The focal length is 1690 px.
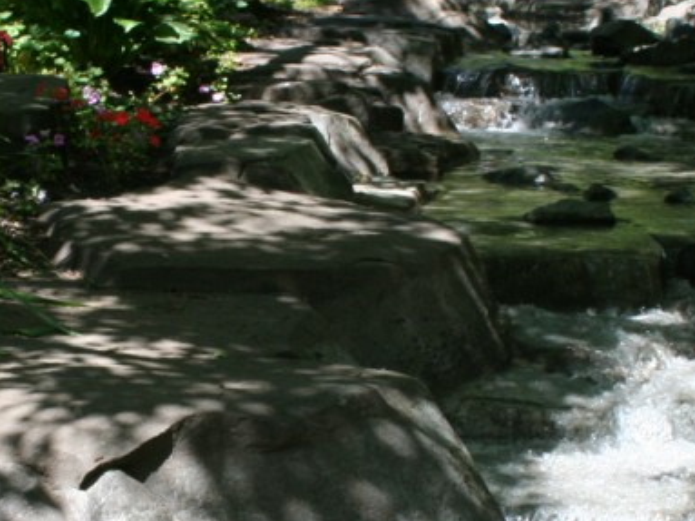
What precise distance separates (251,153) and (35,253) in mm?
1998

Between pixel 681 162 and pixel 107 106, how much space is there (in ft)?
16.7

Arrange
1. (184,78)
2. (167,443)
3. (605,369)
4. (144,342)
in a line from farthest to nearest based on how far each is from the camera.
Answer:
(184,78)
(605,369)
(144,342)
(167,443)

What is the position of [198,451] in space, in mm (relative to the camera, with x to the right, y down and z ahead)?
(-429, 550, 4850)

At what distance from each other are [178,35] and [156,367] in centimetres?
561

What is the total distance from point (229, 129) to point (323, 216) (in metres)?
1.85

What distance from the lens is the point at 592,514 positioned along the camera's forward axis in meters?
6.26

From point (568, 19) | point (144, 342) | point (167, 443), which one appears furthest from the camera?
point (568, 19)

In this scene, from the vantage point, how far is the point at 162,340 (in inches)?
232

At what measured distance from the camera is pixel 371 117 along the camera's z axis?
41.4ft

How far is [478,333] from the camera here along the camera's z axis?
24.6 feet

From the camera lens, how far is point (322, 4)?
2049cm

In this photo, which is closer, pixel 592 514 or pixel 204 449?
pixel 204 449

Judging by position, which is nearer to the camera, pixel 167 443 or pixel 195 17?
pixel 167 443

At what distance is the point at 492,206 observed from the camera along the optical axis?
10760mm

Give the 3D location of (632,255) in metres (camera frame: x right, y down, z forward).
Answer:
(1.45, -0.02, 8.86)

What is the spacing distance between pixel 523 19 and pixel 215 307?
53.9 ft

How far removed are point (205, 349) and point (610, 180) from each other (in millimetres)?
6829

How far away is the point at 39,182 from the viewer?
8.09 m

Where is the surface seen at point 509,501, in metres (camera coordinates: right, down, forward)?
(0.61, 0.91, 6.40)

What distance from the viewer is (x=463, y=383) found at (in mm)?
7302

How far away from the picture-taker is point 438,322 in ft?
23.6
